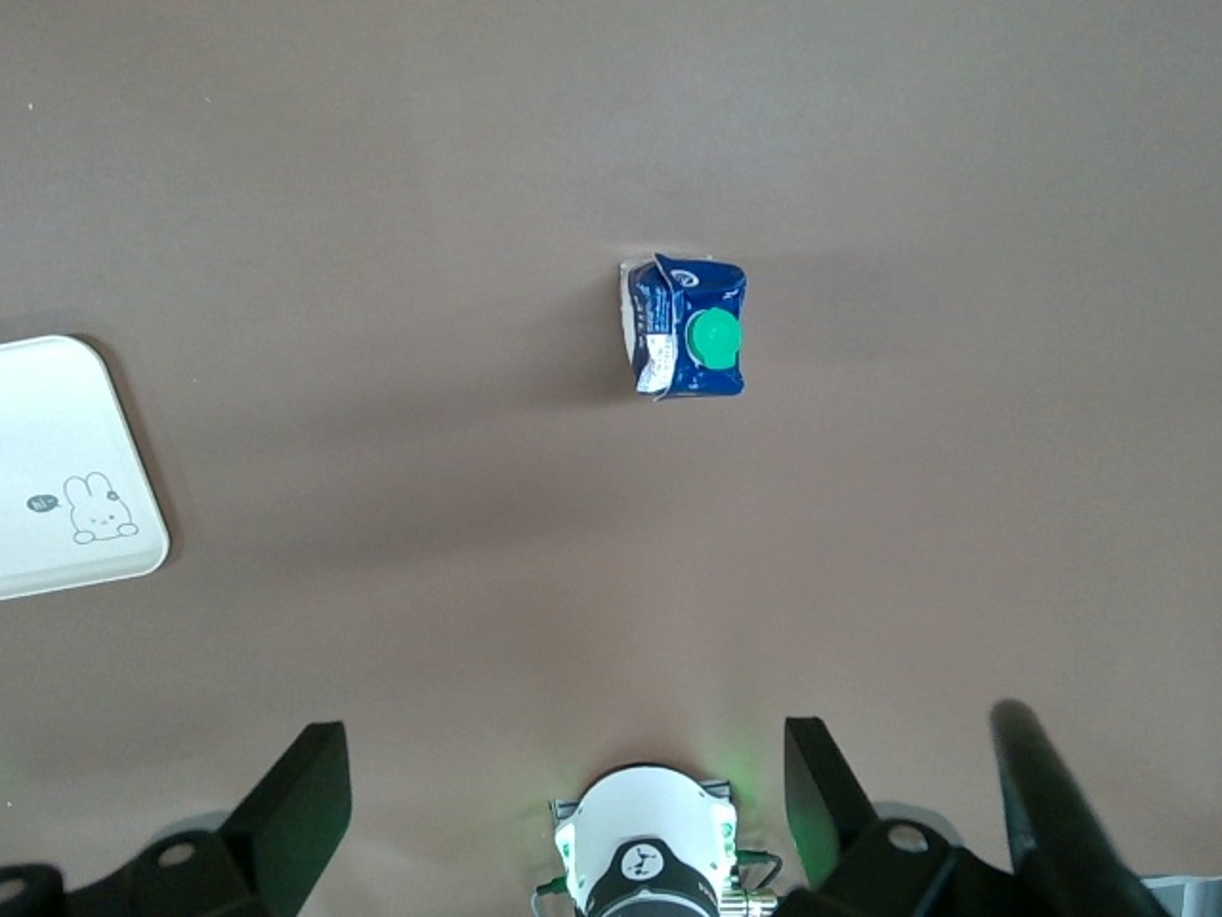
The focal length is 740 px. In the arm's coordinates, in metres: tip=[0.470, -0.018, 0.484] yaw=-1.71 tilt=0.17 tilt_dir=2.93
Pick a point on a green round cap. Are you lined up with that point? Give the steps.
Green round cap: at (715, 333)
Spot straight below the gripper: (602, 371)
Gap right in the image ≈ 0.069 m
Gap up in the image ≈ 0.053 m
Image right, in the arm's axes = (cos(yaw), sin(yaw)) = (cos(-1.71), sin(-1.71)) = (-0.139, -0.990)
Image up, in the arm's axes = (-sin(yaw), cos(yaw)) = (0.990, -0.139)
Move = gap right × image right + gap up × image up = 0.069 × (-0.139, -0.990) + 0.053 × (0.990, -0.139) = (0.043, -0.076) m
Target = tip + move = (0.470, -0.018) + (0.043, -0.076) = (0.513, -0.094) m
Distance to move = √(0.043² + (-0.076)²) = 0.087 m
Lined up (within 0.02 m)? 0.087 ≥ 0.02, so no
